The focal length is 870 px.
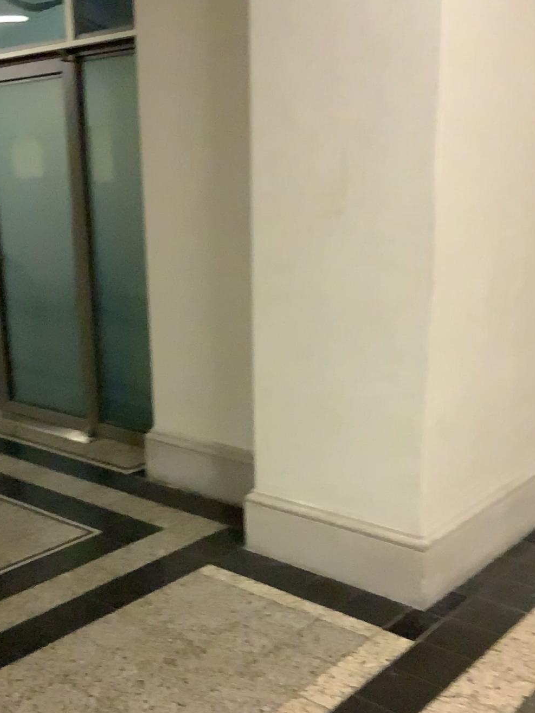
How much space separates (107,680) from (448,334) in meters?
1.56

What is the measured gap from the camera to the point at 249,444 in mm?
3999

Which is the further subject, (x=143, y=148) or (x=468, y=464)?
(x=143, y=148)

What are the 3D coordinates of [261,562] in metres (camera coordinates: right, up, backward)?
(-0.02, -0.82, -3.42)

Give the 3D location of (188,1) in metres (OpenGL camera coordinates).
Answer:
(-0.34, 1.51, -3.81)

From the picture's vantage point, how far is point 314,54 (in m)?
3.02

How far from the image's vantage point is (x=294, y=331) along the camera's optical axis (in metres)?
3.27

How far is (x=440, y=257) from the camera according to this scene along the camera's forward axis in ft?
9.32

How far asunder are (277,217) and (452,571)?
4.71ft

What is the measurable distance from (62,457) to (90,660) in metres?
2.11

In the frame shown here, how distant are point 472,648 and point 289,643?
586 mm

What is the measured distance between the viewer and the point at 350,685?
8.44 ft

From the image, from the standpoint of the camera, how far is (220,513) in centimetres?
393

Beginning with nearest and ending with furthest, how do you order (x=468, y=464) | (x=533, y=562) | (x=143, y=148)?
(x=468, y=464) → (x=533, y=562) → (x=143, y=148)

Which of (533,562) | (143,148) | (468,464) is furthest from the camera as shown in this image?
(143,148)

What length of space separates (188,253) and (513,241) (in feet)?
4.89

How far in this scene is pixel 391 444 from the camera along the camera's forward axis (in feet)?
10.1

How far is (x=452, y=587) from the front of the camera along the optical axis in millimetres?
3159

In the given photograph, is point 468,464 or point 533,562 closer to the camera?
point 468,464

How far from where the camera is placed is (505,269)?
3196 millimetres

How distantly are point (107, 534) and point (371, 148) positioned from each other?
1.94m

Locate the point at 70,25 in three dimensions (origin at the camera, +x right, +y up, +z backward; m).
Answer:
(-1.10, 1.85, -4.94)
